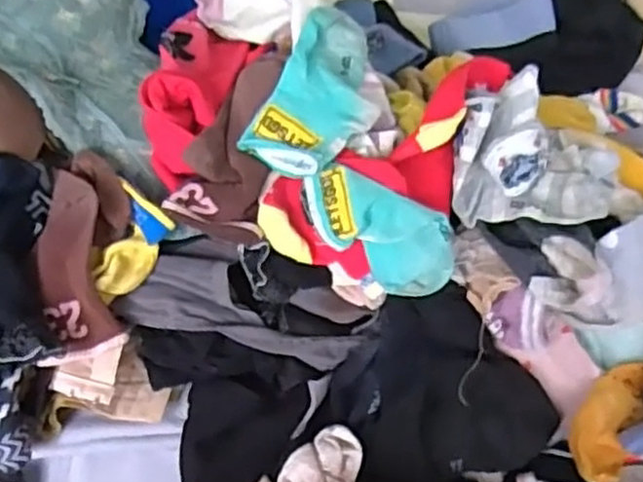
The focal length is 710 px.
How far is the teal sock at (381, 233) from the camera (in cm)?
49.8
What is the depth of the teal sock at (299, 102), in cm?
52.4
